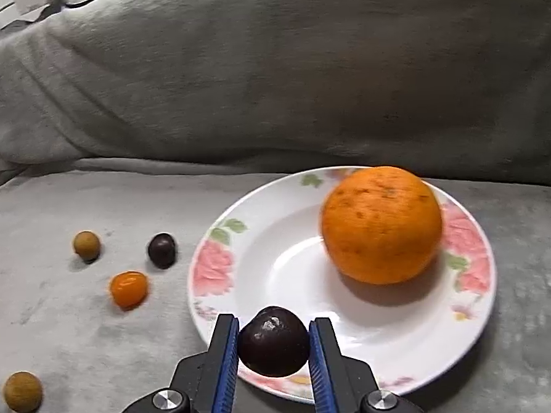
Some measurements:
The width of the small orange fruit at (x=381, y=219) is 0.069 metres.
The estimated depth of the dark purple round fruit at (x=274, y=344) from the camera is 0.113 metres.
From the camera's viewpoint, the farther of the small orange fruit at (x=381, y=219) and the flowered plate is the flowered plate.
The vector from the dark purple round fruit at (x=274, y=344) to the flowered plate at (x=261, y=255) has a length of 0.141 metres.
